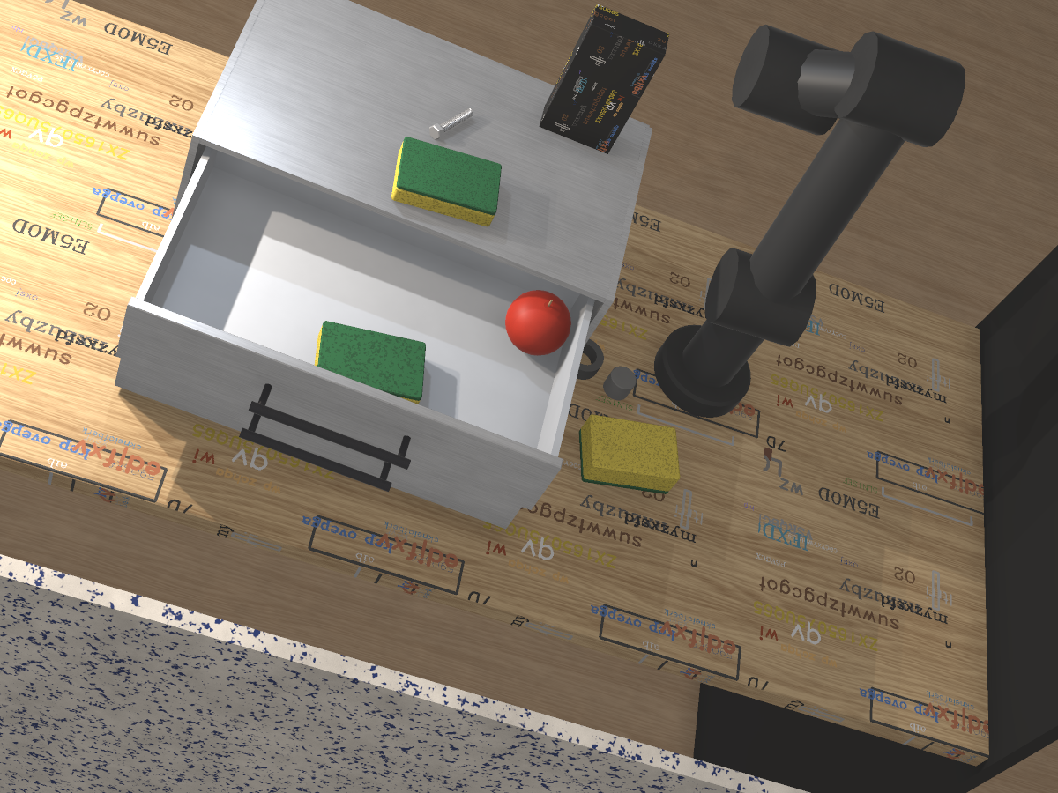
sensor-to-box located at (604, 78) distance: 176 centimeters
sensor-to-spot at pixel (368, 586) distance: 273 centimeters
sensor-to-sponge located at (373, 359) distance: 168 centimeters
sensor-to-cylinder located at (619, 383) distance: 192 centimeters
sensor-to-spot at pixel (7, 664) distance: 157 centimeters
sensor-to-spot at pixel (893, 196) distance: 373 centimeters
